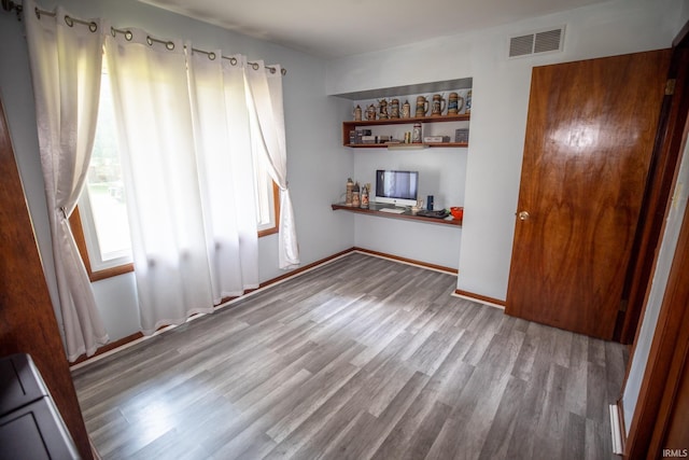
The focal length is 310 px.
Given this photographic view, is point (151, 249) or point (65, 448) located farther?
point (151, 249)

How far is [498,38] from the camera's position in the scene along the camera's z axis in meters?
2.51

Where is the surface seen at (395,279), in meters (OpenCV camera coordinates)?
(0.58, 0.56, 3.50)

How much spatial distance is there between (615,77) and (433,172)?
1.74 m

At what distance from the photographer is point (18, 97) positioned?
1.73 metres

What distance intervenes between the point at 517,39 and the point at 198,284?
3234mm

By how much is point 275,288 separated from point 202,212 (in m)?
1.15

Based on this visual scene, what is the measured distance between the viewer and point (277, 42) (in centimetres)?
295

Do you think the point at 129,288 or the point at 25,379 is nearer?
the point at 25,379

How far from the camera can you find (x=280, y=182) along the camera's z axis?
10.3 feet

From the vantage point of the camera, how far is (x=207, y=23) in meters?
2.47

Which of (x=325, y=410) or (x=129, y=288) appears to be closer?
(x=325, y=410)

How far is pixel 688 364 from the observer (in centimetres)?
107

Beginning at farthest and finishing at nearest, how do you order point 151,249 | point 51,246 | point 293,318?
point 293,318 > point 151,249 > point 51,246

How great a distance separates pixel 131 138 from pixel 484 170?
2.77 meters

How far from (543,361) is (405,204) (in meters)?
2.01

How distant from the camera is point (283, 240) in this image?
3.29 m

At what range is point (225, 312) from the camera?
2.80m

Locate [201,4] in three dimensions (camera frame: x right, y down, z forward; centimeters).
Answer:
(-99, -156, 215)

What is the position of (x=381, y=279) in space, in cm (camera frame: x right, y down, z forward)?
(42, 56, 351)

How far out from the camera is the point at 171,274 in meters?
2.39

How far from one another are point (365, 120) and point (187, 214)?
2.36 m

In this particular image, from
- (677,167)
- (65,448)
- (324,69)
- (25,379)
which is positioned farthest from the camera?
(324,69)
